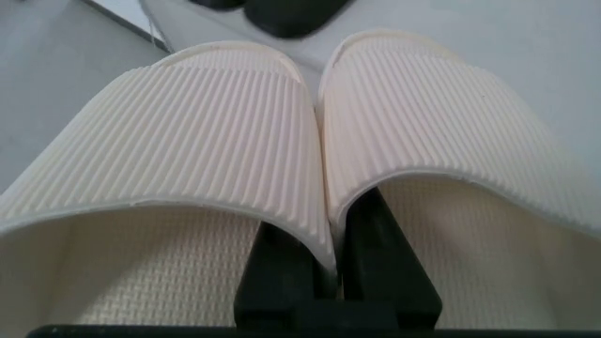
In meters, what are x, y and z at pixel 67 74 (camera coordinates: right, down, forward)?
(-1.053, -0.428, 1.387)

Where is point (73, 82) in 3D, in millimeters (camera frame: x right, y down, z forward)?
(-1004, -386, 1361)

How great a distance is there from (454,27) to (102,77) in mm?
1502

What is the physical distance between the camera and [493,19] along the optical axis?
240mm

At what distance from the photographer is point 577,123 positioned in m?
0.20

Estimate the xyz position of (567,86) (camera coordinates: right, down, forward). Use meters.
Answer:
(0.183, -0.056, 0.210)

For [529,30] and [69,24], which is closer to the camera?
[529,30]

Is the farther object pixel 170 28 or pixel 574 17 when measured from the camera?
pixel 170 28

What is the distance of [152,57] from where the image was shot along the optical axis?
133.1 centimetres

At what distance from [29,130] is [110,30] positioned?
0.57 meters

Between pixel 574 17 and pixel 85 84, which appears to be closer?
pixel 574 17

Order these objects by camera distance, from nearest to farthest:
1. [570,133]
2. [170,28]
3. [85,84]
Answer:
[570,133]
[170,28]
[85,84]

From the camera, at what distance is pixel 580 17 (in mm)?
237

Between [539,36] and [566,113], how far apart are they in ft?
0.23

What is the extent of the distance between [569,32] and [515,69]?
2.34 inches

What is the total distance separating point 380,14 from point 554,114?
0.476ft

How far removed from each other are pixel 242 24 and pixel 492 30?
20.7 centimetres

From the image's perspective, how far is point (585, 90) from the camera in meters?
0.21

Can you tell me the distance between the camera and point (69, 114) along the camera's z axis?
4.230 ft

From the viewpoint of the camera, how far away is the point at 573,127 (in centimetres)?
19.7

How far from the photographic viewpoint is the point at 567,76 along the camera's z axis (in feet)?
0.70

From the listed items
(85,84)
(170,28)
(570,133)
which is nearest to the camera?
(570,133)

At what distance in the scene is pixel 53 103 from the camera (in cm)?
133.3
